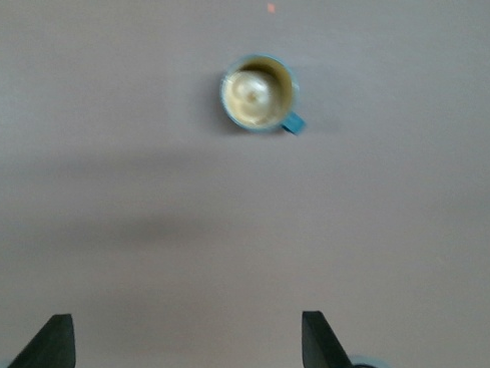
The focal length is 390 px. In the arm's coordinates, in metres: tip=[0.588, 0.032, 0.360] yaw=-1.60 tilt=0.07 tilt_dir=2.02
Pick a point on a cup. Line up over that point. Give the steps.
Cup: at (259, 88)
Spot straight below the gripper: (220, 181)
Gap right in the picture ~ 0.052 m
Gap up in the picture ~ 0.123 m
Picture right, in the arm's axes = (cos(yaw), sin(yaw)) = (cos(-1.60), sin(-1.60)) = (-0.029, -1.000)
Picture up, in the arm's axes = (-sin(yaw), cos(yaw)) = (1.000, -0.029)
Move = gap right * picture right + gap up * picture up = 0.052 * (-0.029, -1.000) + 0.123 * (1.000, -0.029) = (0.121, -0.056) m
Goal = tip + move = (0.588, 0.032) + (0.121, -0.056) = (0.709, -0.024) m
Distance to move = sqrt(0.121**2 + (-0.056)**2) = 0.133 m
Lined up to begin with (within 0.02 m)? 0.133 >= 0.02, so no
